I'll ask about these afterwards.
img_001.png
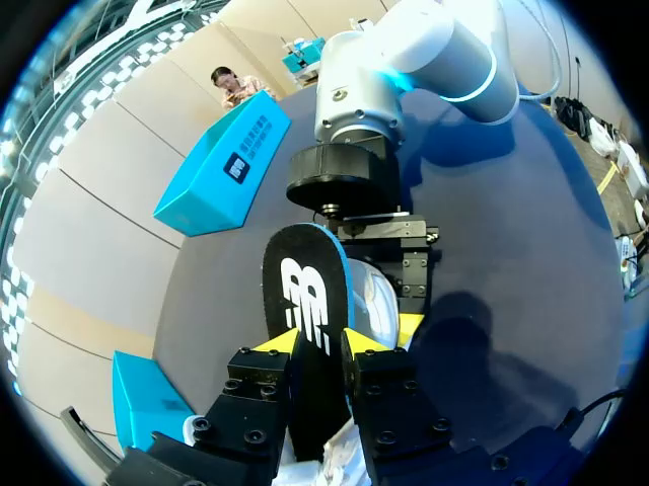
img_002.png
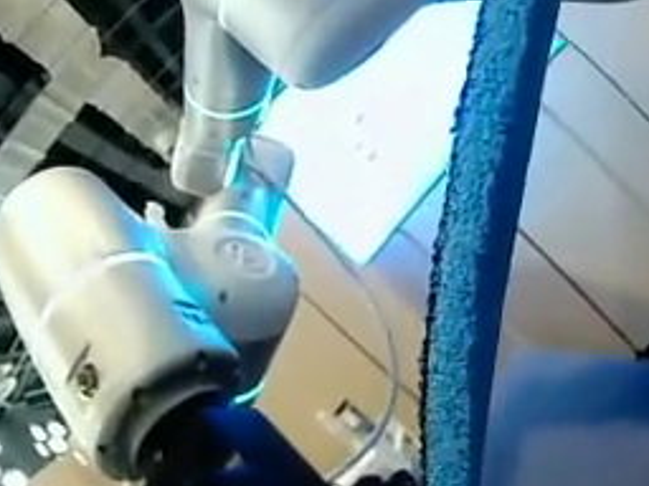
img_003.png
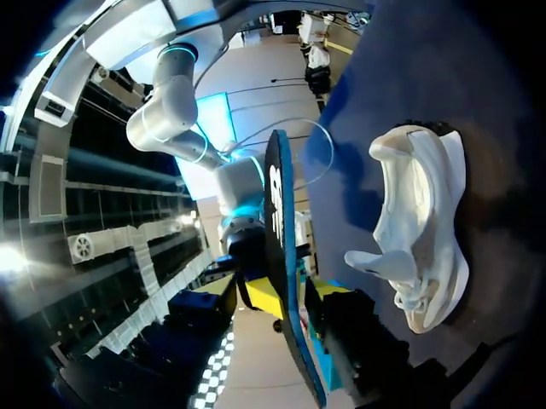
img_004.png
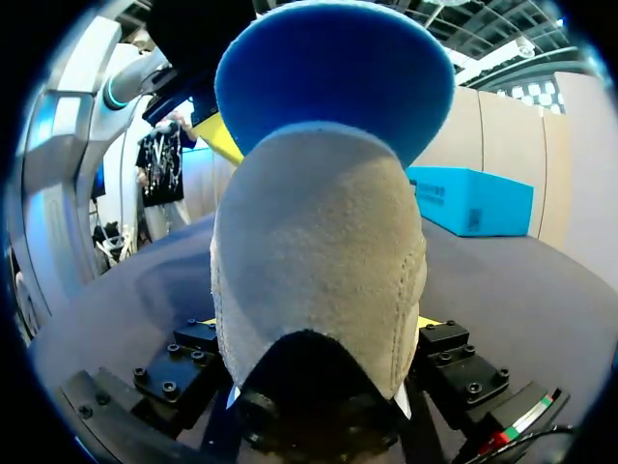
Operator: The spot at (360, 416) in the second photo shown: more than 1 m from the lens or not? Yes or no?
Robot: yes
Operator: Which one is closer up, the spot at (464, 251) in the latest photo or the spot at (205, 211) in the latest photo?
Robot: the spot at (464, 251) in the latest photo
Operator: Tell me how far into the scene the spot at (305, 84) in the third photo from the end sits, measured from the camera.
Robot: 0.372 m
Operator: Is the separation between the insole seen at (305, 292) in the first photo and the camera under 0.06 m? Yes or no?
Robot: no
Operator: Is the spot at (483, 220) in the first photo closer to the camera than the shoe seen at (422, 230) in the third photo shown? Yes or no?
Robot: no
